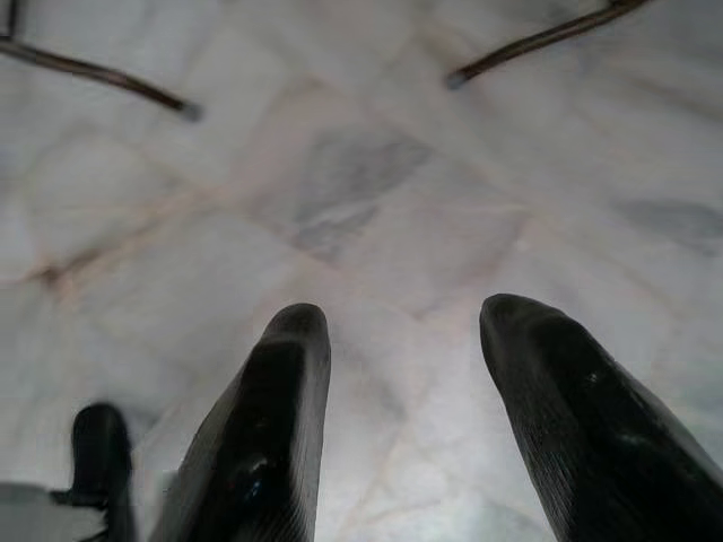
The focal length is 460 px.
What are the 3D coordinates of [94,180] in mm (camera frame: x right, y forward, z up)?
(-435, 729, 139)

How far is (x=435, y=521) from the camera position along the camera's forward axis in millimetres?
631

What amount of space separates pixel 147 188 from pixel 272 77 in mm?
294

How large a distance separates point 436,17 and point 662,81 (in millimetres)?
448

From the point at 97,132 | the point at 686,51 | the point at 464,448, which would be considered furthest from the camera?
the point at 686,51

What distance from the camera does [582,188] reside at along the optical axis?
2.707ft

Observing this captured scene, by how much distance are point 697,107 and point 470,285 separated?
589 mm

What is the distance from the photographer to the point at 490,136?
2.687 ft

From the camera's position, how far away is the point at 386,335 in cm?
68.2

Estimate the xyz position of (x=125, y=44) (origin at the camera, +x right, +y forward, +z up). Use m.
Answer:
(-0.427, 0.810, 0.397)

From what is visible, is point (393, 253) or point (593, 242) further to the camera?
point (593, 242)

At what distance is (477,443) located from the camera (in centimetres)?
66.0

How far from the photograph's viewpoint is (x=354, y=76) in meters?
0.82

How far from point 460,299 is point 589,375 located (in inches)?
25.89

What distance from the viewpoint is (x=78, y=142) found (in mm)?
757

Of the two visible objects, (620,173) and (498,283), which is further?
(620,173)

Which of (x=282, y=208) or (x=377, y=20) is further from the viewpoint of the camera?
(x=377, y=20)

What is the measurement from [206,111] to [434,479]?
2.279 ft

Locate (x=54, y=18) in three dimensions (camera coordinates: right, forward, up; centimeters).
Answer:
(-55.8, 81.8, 44.7)

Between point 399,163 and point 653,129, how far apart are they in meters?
0.50

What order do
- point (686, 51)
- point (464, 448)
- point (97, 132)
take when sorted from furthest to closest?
point (686, 51), point (97, 132), point (464, 448)

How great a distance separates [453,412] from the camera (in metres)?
0.67

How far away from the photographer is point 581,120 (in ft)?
2.77
